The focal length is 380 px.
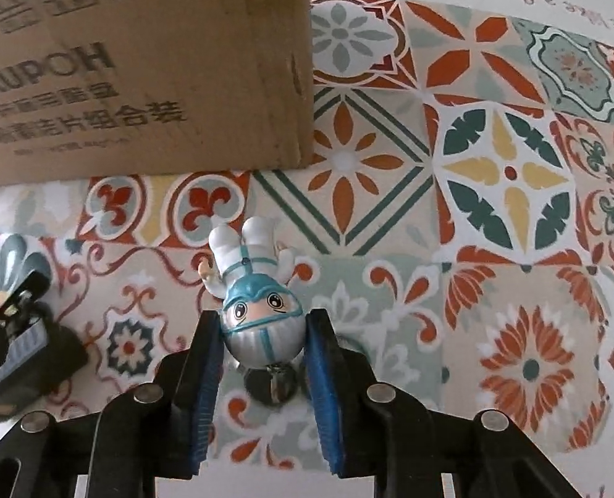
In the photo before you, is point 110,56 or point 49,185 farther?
point 49,185

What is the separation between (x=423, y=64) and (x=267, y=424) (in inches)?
8.34

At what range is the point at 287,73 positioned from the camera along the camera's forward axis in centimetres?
11.4

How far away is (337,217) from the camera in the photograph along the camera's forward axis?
0.173 meters

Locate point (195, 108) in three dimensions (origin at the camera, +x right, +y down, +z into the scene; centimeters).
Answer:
(-4.1, -5.2, 13.0)

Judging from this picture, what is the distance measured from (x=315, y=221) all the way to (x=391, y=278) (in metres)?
0.043

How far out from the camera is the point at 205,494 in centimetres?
13.3

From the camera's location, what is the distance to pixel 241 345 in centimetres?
10.5

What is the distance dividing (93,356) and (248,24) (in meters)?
0.154

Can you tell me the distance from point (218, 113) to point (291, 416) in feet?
0.404

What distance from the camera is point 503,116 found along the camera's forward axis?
0.191m

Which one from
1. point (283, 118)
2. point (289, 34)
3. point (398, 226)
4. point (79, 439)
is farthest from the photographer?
point (398, 226)

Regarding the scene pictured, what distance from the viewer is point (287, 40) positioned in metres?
0.100

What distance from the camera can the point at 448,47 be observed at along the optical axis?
21.1 centimetres

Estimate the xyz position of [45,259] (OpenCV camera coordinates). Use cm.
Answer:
(-13.9, 0.8, 16.9)

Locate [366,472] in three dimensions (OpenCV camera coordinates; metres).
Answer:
(0.013, 0.045, 0.067)

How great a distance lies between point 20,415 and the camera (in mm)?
139

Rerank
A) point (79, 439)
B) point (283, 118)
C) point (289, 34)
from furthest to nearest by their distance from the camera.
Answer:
1. point (283, 118)
2. point (289, 34)
3. point (79, 439)

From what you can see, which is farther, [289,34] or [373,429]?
[289,34]

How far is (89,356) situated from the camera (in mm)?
153

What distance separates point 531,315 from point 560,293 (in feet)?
0.071

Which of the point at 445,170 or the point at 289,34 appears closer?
the point at 289,34

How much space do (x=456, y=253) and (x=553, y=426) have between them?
98mm
